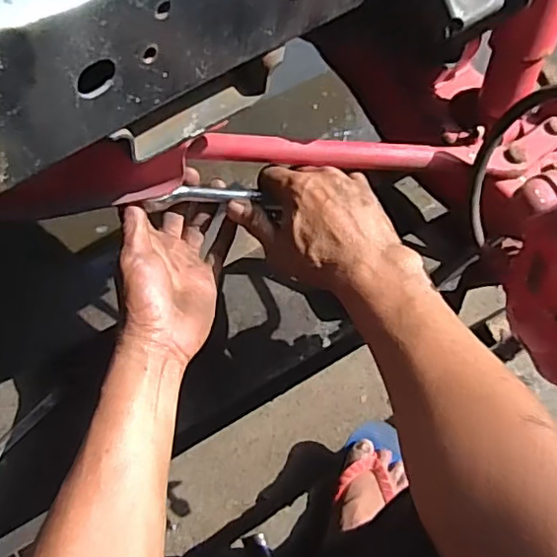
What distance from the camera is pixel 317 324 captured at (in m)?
0.594

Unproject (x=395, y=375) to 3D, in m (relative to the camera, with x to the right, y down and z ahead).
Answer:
(0.071, 0.062, 0.368)

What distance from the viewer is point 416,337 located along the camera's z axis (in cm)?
36.4

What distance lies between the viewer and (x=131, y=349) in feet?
1.371

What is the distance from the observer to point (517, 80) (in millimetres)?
495

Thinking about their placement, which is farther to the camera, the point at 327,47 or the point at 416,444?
the point at 327,47

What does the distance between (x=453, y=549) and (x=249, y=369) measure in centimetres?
29.4

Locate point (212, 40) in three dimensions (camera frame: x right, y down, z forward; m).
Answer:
(-0.043, -0.143, 0.364)

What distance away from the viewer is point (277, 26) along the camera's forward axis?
397mm

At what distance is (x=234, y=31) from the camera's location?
372 mm

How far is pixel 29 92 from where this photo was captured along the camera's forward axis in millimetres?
285

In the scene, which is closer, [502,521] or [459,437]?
[502,521]

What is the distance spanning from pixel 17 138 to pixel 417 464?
0.287 meters

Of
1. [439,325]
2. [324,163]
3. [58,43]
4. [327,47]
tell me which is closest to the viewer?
[58,43]

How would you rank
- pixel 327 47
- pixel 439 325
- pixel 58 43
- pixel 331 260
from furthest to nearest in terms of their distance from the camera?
1. pixel 327 47
2. pixel 331 260
3. pixel 439 325
4. pixel 58 43

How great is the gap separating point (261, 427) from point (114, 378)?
53.7 centimetres

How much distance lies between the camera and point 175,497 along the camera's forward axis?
2.754 ft

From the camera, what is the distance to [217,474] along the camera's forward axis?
34.28 inches

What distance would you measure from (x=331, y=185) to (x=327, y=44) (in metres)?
0.213

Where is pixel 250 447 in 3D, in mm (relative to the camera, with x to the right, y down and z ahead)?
(-46, 269, 895)

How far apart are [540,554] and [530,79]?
37.1 cm

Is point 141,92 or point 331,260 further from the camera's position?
point 331,260

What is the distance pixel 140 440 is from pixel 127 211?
0.580 ft
